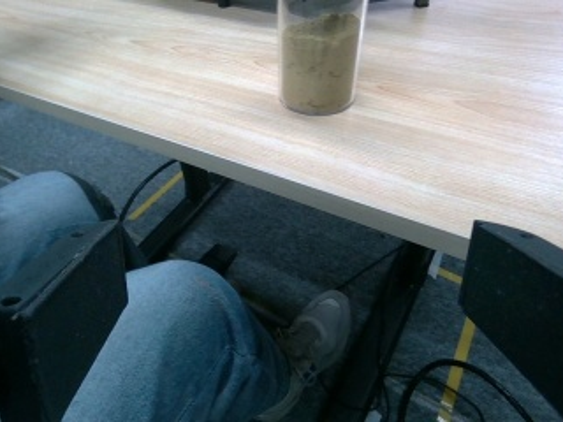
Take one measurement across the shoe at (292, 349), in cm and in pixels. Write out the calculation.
Physical size ≈ 8.5 cm
Endpoints: (276, 334), (318, 374)
Size in pixels = √((318 - 276)² + (374 - 334)²) = 58 px
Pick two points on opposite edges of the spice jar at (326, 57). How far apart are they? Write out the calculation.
Physical size ≈ 4.7 cm
Endpoints: (280, 57), (358, 57)
Size in pixels = 358 - 280 = 78 px
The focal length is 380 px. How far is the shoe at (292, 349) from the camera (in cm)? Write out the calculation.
Depth = focal length × physical size / size in pixels = 380 × 8.5 / 58 = 55.7 cm
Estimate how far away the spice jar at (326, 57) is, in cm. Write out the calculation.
Depth = focal length × physical size / size in pixels = 380 × 4.7 / 78 = 22.9 cm
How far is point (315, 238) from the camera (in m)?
0.81
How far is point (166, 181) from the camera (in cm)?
96.4
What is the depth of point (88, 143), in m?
1.10
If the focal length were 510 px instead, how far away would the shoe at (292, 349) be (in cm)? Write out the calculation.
Depth = focal length × physical size / size in pixels = 510 × 8.5 / 58 = 74.7 cm
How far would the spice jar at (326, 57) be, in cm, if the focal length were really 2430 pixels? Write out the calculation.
Depth = focal length × physical size / size in pixels = 2430 × 4.7 / 78 = 146.4 cm
